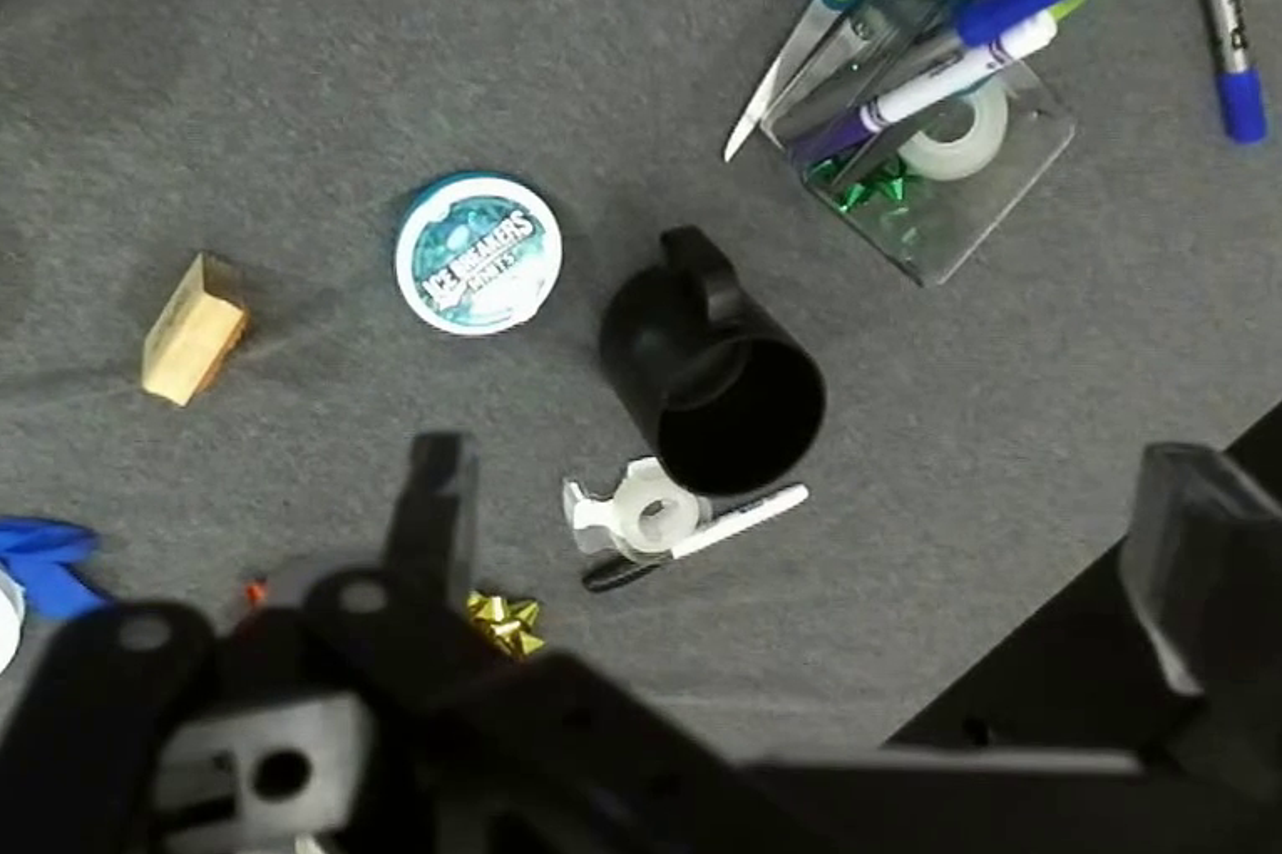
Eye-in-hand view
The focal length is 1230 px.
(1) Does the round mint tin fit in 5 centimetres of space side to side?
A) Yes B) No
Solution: B
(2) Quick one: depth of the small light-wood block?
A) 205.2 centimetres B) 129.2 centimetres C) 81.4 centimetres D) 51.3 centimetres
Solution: D
